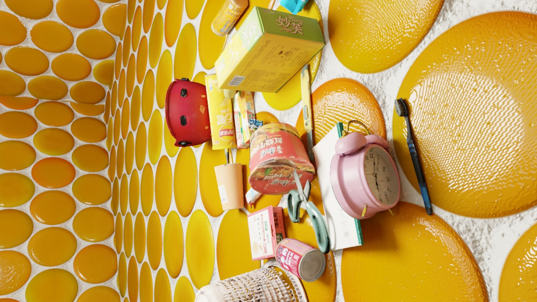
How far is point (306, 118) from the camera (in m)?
0.81
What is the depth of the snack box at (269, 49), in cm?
84.0
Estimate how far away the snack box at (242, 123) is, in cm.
105.5
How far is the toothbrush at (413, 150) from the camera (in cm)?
59.0
